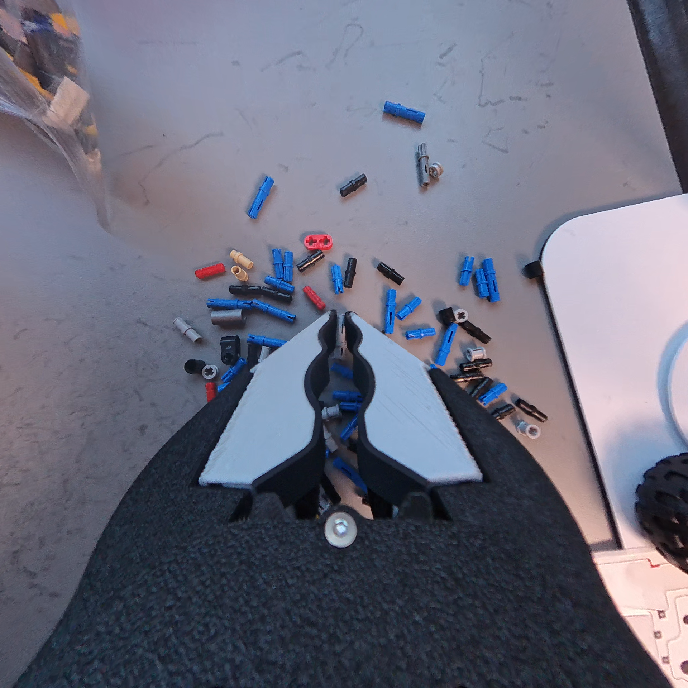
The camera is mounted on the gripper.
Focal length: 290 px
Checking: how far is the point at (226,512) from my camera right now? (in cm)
~5.8 cm
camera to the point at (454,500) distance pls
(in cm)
~6.0 cm
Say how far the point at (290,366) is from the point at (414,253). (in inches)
~4.1 in
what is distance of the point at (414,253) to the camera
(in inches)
~6.4 in
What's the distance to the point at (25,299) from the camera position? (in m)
~0.156 m
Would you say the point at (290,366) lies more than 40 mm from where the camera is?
yes
